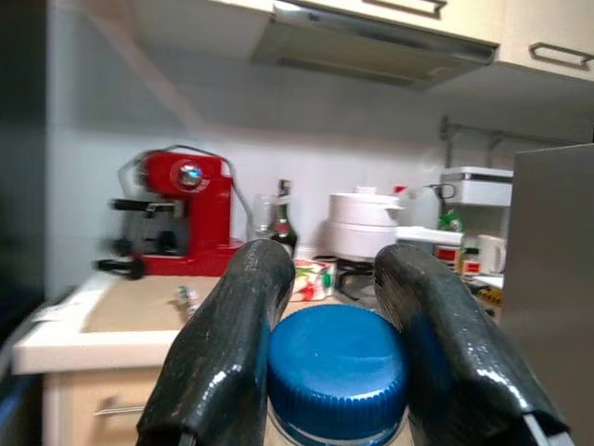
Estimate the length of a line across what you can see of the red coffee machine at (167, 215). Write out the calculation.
Real size ~ 27.7 cm
Edge pixels: (165, 150), (170, 274)
Size in the image = sqrt((170 - 165)**2 + (274 - 150)**2) = 124 px
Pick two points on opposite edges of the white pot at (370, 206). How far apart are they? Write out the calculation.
Real size ~ 18.6 cm
Edge pixels: (329, 203), (401, 209)
Size in the image = sqrt((401 - 329)**2 + (209 - 203)**2) = 72 px
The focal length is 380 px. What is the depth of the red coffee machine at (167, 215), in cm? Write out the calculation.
Depth = focal length * real size / size in the image = 380 * 27.7 / 124 = 84.9 cm
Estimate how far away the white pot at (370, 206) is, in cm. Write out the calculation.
Depth = focal length * real size / size in the image = 380 * 18.6 / 72 = 98.2 cm
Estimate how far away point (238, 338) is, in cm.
6.0
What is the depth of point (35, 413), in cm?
48.6
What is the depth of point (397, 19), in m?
0.807
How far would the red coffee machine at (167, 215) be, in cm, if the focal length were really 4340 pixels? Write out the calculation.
Depth = focal length * real size / size in the image = 4340 * 27.7 / 124 = 969.5 cm
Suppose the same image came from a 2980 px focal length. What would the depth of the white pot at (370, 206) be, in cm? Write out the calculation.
Depth = focal length * real size / size in the image = 2980 * 18.6 / 72 = 769.8 cm
